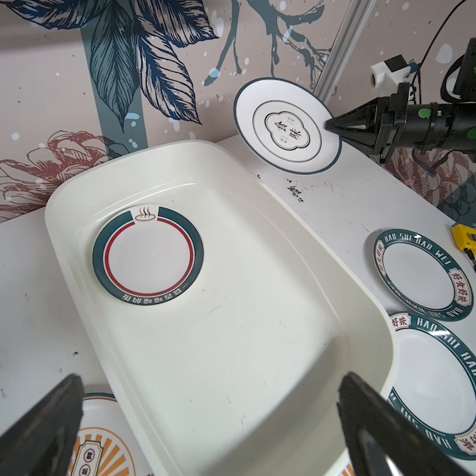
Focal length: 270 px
1. Is the plastic bin @ (x=242, y=351) still farther away than 8.5 cm along the line the tool tip is pointing?
a) Yes b) No
a)
2. I need to line up with the plastic bin @ (x=242, y=351). How far sideways?
a) right by 4.7 cm b) left by 4.7 cm
a)
